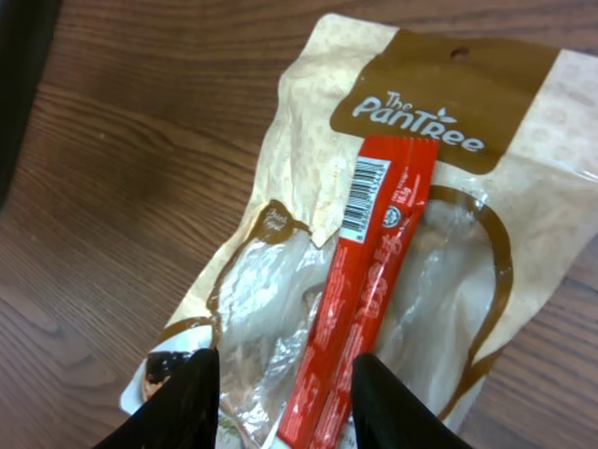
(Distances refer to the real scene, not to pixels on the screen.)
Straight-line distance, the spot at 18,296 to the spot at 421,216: 31 cm.
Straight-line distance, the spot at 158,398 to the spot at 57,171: 29 cm.
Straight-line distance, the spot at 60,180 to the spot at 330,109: 23 cm.
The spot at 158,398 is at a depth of 7 cm.
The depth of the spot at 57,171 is 30 cm.
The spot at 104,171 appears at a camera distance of 28 cm.
